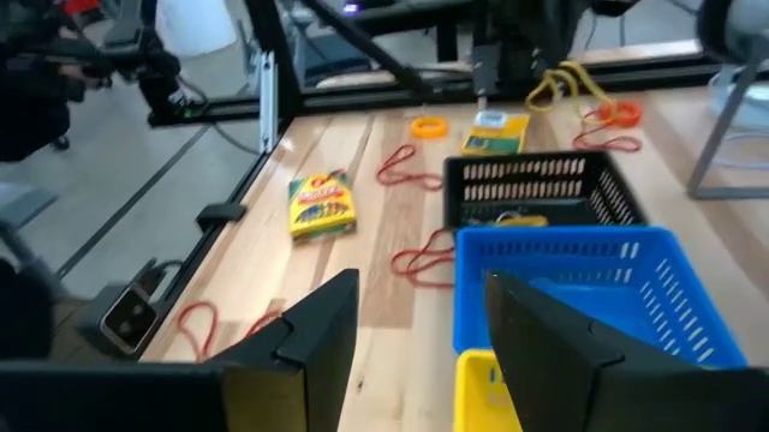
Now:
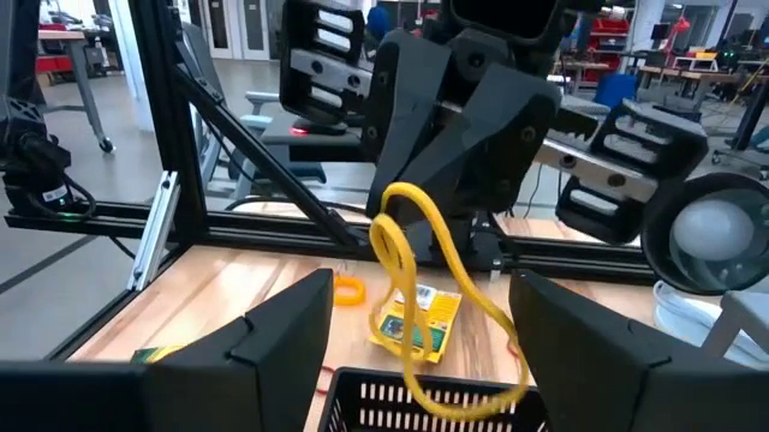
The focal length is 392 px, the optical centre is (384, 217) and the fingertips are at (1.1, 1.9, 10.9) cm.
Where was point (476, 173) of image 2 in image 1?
out of view
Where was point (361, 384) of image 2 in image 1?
[464, 167]
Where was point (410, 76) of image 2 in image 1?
out of view
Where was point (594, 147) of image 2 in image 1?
out of view
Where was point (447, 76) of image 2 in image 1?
out of view
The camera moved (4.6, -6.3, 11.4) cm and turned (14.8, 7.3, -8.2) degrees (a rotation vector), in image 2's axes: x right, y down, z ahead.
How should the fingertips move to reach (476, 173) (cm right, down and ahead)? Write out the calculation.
Same point in image 1: out of view, so can't triangulate
Depth by eye ~ 15.9 cm
Right of the camera = (x - centre x) * depth / focal length = (476 - 384) * 15.9 / 392 = 3.7 cm
Down from the camera = (y - centre y) * depth / focal length = (173 - 217) * 15.9 / 392 = -1.8 cm
Offset = (right, down, depth) - fingertips = (3.7, -1.8, 15.9) - (1.1, 1.9, 10.9) = (2.6, -3.7, 5.0) cm
If I closed now, would that point be between the fingertips? no
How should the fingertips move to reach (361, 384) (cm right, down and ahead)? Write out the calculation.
Same point in image 1: (464, 167)
Lens distortion: small
Corrected for the turn = (464, 167) rotated by (-14.8, -7.3, 8.2) degrees = (412, 277)
Disparity in y = 277 - 384 = -107 px
Pixels from centre = 277 - 217 = 60 px
Depth = (focal length * move down - pixels from centre * move ahead) / disparity = (392 * (-6.3) - 60 * 11.4) / (-107) = (-2469.6 - 684) / (-107) = -3153.6 / (-107) = 29.5 cm
Right of the camera = (x - centre x) * depth / focal length = (361 - 384) * 29.5 / 392 = -1.7 cm
Down from the camera = (y - centre y) * depth / focal length = (384 - 217) * 29.5 / 392 = 12.6 cm
Offset = (right, down, depth) - fingertips = (-1.7, 12.6, 29.5) - (1.1, 1.9, 10.9) = (-2.8, 10.7, 18.6) cm
If I closed now, would that point be between the fingertips? no
